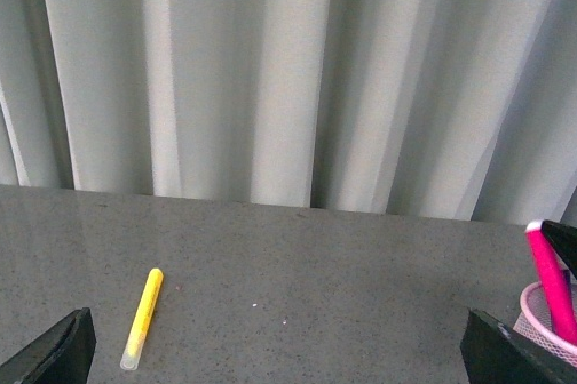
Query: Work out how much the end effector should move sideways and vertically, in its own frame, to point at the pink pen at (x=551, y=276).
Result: right by 23.3 centimetres, then down by 13.1 centimetres
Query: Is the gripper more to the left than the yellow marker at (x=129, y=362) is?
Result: no
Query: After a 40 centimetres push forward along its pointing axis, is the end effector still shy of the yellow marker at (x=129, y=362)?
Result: no
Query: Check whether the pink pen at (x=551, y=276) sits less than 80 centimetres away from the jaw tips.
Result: yes
